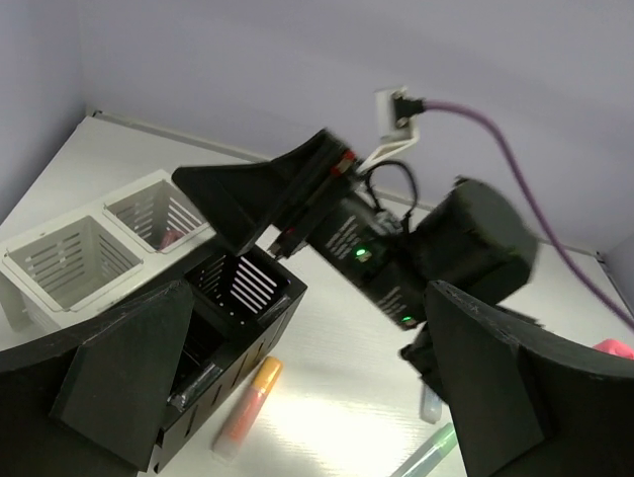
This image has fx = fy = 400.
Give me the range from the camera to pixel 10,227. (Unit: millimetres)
481 mm
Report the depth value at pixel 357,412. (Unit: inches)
18.4 in
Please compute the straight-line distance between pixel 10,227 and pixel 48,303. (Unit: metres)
0.245 m
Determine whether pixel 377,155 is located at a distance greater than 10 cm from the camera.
Yes
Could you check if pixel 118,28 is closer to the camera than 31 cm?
No
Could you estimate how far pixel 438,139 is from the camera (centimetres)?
73.2 cm
